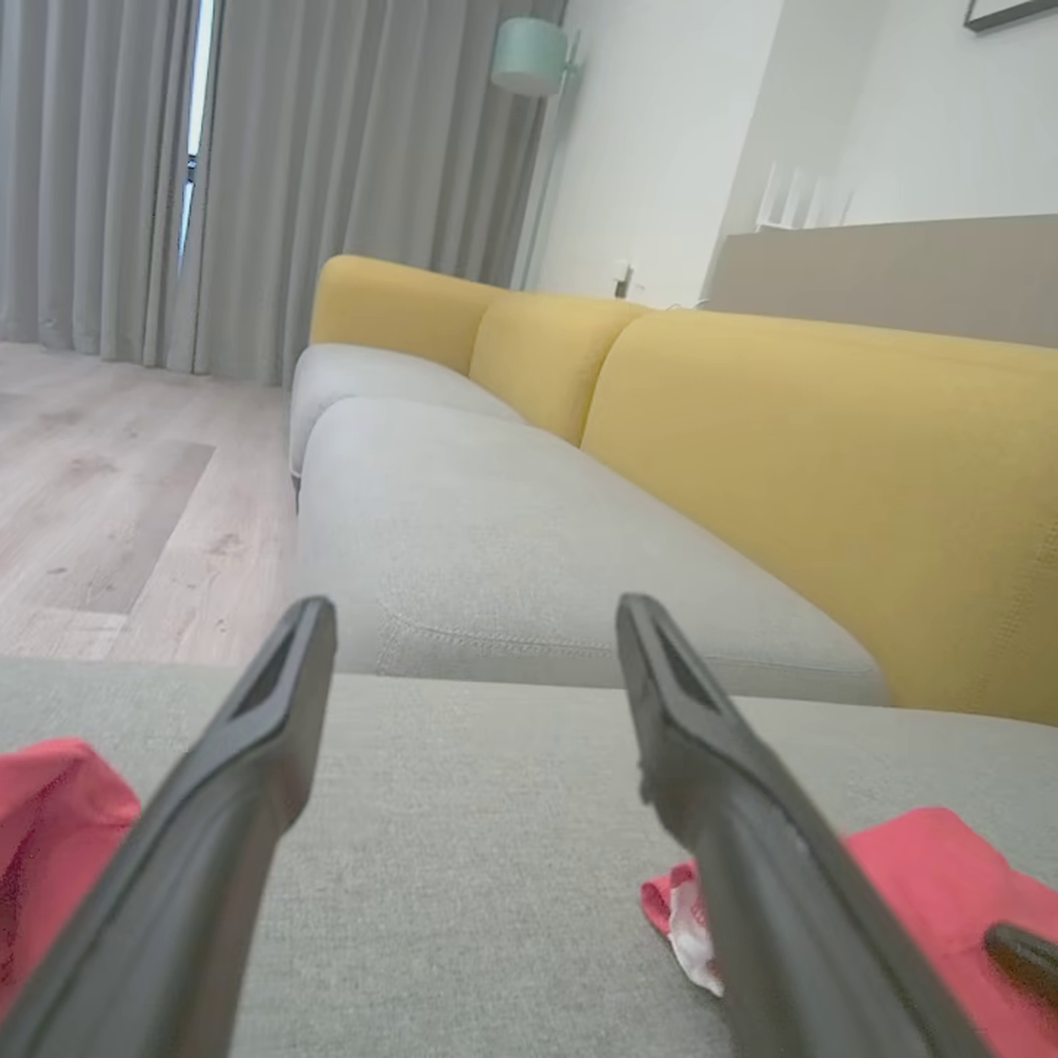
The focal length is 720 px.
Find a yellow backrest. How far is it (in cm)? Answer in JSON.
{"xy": [995, 494], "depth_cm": 69.6}
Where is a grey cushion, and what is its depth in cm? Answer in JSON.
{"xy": [479, 538], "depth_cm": 72.7}
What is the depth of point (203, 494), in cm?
176.4
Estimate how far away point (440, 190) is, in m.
3.28
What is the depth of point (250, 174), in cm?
309.9
